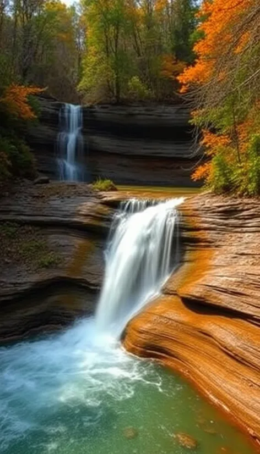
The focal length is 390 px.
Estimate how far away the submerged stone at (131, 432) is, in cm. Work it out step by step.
Edges: (123, 432), (137, 432)
True span ≈ 21.4 cm
Apparent span = 137 - 123 = 14 px
Distance = focal length * true span / apparent span = 390 * 21.4 / 14 = 596.1 cm
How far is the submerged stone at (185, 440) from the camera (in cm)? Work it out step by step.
Edges: (175, 434), (196, 447)
True span ≈ 34.4 cm
Apparent span = sqrt((196 - 175)^2 + (447 - 434)^2) = 25 px
Distance = focal length * true span / apparent span = 390 * 34.4 / 25 = 536.6 cm
